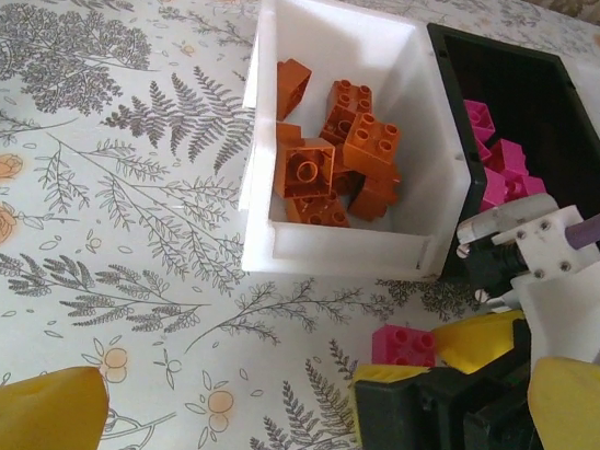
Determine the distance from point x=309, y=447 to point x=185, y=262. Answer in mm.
123 millimetres or so.
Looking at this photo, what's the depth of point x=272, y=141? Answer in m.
0.213 metres from the camera.
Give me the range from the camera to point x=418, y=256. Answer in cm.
It's 25.2 centimetres away.
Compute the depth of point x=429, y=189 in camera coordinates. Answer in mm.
I'd estimate 259 millimetres.
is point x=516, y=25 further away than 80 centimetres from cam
No
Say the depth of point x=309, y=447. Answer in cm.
It's 22.1 centimetres away.
